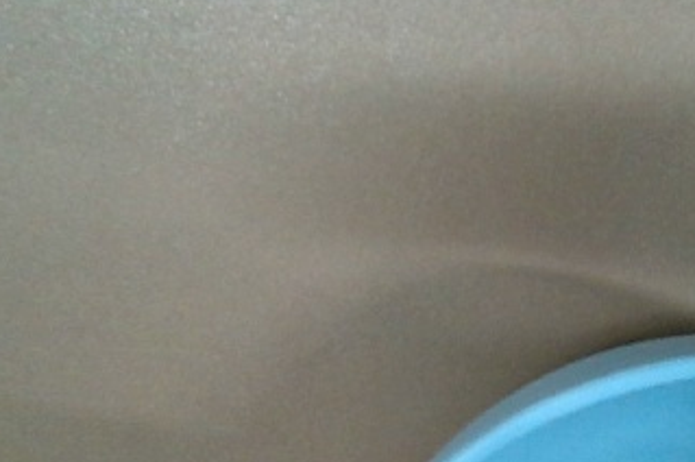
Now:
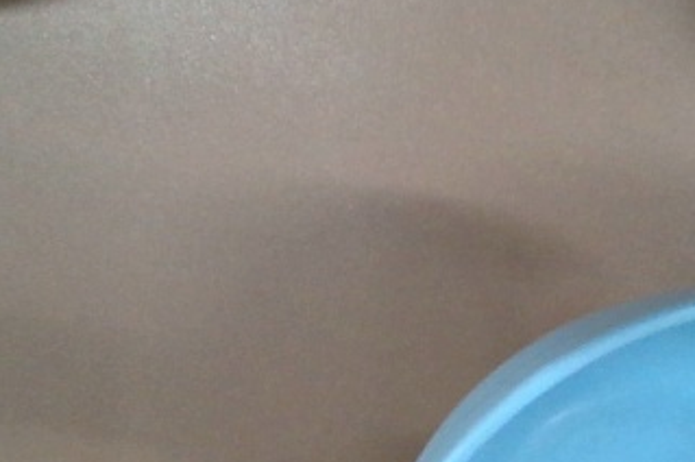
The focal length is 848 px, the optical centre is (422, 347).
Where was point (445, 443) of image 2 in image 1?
moved
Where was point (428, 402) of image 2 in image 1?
out of view
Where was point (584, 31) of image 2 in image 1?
out of view
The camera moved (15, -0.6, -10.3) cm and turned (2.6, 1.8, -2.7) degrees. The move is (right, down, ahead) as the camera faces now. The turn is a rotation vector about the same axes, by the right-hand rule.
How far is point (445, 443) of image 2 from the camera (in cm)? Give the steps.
Match in image 1: it moved, so can't triangulate
Estimated depth: about 13.7 cm
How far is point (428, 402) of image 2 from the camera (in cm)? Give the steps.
Match in image 1: out of view, so can't triangulate
Estimated depth: about 26.7 cm
